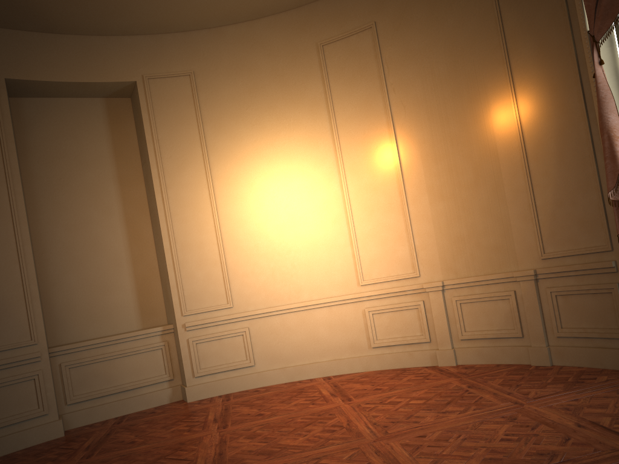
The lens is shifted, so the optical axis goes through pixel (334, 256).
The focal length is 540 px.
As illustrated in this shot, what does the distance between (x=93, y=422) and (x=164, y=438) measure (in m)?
1.61

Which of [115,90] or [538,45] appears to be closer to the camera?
[538,45]

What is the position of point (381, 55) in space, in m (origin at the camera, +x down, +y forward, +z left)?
(-2.19, 5.83, -0.52)

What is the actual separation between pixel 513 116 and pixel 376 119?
156 cm

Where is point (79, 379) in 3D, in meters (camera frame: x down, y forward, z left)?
(1.33, 5.81, 2.76)

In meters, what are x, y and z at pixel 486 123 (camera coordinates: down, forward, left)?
(-1.28, 5.14, -1.46)

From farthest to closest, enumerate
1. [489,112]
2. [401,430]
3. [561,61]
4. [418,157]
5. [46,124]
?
[46,124] > [418,157] > [489,112] > [561,61] > [401,430]

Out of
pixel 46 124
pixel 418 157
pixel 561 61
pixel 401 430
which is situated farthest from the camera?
pixel 46 124

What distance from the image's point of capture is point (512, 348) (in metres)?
5.17

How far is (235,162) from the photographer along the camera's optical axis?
6.30 meters

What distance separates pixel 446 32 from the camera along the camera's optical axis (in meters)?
5.35

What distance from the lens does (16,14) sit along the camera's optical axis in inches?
212

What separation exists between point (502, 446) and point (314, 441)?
4.45ft

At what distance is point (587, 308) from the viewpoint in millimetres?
4554

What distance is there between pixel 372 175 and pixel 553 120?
6.64ft

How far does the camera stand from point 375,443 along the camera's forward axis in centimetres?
358

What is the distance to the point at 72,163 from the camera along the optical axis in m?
6.25

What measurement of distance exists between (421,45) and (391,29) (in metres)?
0.43

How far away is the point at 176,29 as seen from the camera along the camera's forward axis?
6231 mm

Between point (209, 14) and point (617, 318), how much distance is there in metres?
5.18

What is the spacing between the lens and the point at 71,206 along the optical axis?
20.3 ft

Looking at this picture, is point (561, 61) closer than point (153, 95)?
Yes

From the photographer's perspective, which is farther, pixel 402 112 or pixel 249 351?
pixel 249 351
